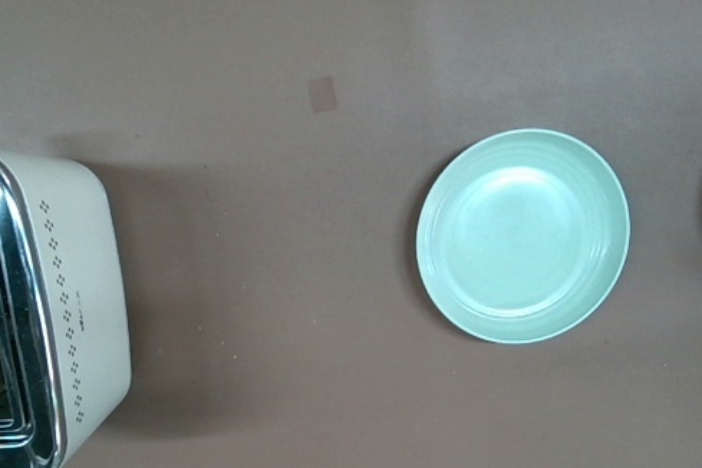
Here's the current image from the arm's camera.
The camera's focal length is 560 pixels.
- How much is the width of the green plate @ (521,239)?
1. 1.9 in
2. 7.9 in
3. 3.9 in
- 2. 7.9 in
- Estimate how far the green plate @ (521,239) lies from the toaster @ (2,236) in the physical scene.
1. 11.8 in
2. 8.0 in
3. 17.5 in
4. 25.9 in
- 3. 17.5 in
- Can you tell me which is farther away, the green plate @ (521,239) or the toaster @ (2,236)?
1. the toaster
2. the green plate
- 2. the green plate
